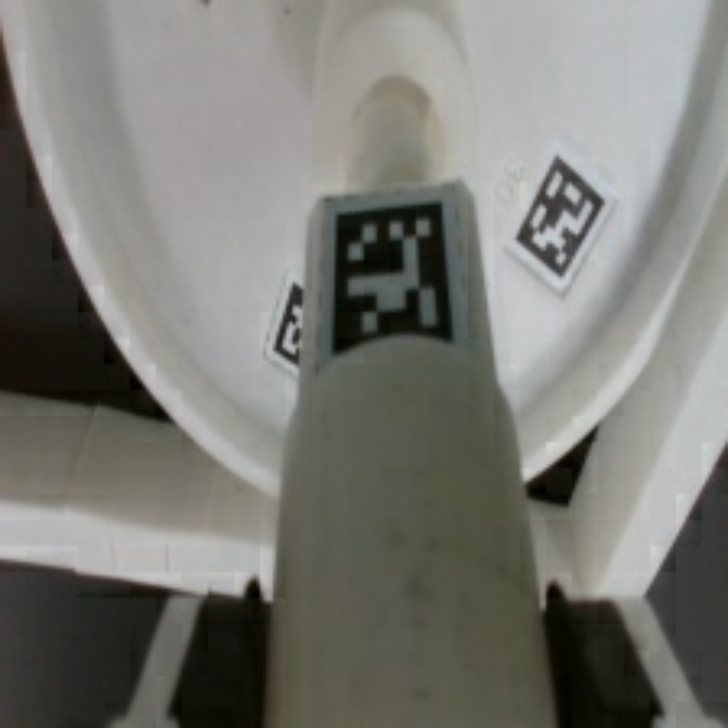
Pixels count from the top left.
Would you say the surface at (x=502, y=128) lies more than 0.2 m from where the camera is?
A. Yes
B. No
B. No
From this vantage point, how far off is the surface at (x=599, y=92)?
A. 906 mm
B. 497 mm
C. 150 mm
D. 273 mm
C. 150 mm
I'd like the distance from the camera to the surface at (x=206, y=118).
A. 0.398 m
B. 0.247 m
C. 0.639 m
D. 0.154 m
D. 0.154 m
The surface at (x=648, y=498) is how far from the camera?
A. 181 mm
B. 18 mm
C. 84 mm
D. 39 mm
A. 181 mm
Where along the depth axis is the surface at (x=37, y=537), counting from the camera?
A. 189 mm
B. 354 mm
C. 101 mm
A. 189 mm
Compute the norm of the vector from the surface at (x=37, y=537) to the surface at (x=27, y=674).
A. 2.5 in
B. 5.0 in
B. 5.0 in
